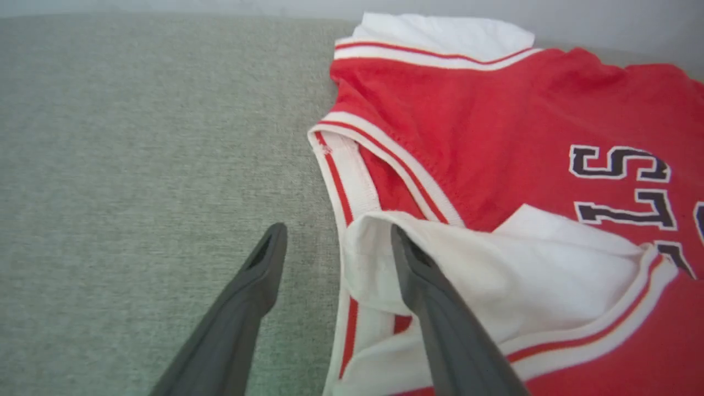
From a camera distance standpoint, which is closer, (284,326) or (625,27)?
(284,326)

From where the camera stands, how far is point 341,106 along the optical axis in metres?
0.15

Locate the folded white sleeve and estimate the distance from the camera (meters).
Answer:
[494, 264], 0.108 meters

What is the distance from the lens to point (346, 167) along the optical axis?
14.1cm

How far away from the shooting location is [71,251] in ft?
0.38

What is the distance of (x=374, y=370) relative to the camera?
0.322 feet

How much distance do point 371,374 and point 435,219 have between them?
6.9 cm

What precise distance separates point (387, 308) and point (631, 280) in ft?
0.35

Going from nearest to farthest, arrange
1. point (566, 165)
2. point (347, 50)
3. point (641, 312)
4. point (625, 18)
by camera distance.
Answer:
point (641, 312) → point (566, 165) → point (347, 50) → point (625, 18)

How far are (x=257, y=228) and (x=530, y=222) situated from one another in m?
0.12

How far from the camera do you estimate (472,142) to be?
0.15 meters

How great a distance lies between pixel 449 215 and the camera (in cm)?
13.0

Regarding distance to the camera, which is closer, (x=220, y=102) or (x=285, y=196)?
(x=285, y=196)

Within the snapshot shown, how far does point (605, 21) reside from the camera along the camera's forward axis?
0.34m

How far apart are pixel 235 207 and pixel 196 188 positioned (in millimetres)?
24

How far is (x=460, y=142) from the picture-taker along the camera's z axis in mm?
151

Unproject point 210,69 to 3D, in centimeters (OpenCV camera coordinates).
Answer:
(-9.6, -8.3, 18.3)

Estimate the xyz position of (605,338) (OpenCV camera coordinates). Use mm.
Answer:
(103, 59, 103)
